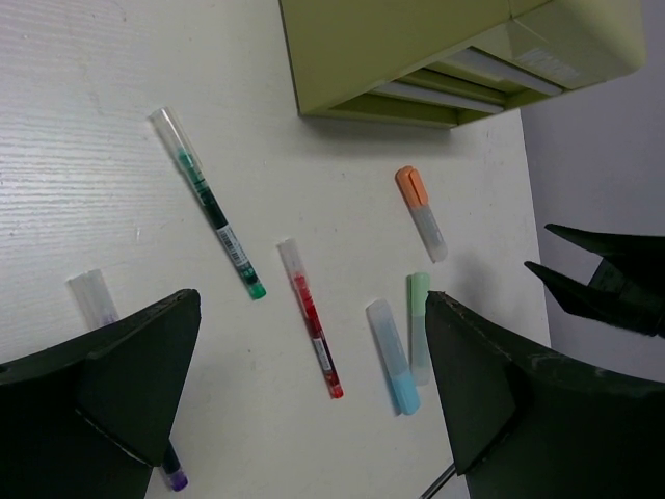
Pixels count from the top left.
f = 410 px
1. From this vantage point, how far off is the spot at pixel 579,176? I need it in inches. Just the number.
28.5
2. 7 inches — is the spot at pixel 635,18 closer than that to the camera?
no
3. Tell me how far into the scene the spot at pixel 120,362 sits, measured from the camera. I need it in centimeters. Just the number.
9.3
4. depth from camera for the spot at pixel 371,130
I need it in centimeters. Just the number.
41.5
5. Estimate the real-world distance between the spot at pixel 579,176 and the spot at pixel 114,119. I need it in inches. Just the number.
29.9
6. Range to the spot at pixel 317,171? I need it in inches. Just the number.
14.0
